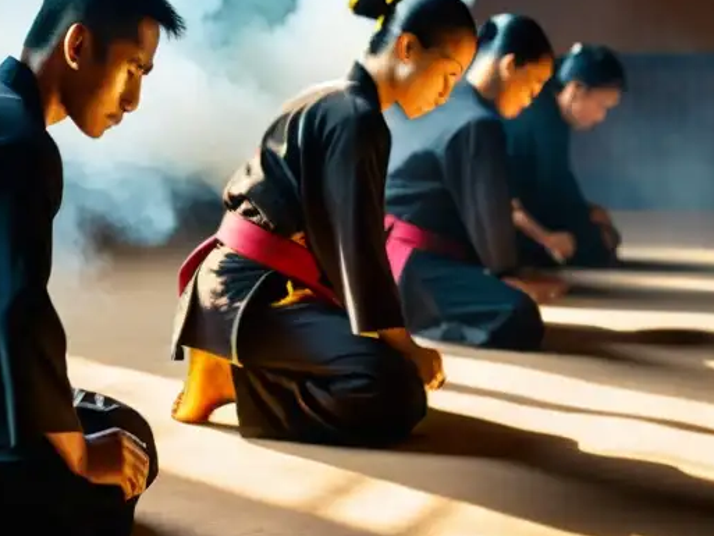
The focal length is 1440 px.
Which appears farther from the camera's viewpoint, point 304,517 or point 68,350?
point 68,350

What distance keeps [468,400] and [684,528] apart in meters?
1.07

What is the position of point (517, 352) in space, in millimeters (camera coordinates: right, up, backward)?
(461, -243, -4225)

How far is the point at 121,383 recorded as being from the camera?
12.2ft

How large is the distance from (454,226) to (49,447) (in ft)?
7.71

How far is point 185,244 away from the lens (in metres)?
6.70

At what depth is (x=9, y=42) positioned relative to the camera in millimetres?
6620

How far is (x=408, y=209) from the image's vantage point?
4.39 meters

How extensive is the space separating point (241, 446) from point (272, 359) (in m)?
0.19

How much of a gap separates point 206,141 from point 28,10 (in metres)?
1.39

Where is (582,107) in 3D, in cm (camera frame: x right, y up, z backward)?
(91, 65, -585)

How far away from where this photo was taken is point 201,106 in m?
7.48

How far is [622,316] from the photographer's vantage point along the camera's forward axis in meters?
4.85

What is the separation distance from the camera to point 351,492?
2.74 meters

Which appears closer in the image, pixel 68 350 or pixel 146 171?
pixel 68 350

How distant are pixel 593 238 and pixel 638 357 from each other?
2024mm

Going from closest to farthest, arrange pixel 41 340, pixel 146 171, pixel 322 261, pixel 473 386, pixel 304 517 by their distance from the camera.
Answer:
pixel 41 340 < pixel 304 517 < pixel 322 261 < pixel 473 386 < pixel 146 171

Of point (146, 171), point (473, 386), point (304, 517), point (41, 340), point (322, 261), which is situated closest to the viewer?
point (41, 340)

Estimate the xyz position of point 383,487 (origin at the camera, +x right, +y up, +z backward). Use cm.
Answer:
(5, -41, -277)

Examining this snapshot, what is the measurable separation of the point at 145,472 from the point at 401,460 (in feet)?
2.64

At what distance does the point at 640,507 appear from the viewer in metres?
2.67

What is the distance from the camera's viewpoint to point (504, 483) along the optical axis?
9.26 ft

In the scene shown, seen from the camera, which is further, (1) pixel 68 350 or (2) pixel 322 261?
(1) pixel 68 350
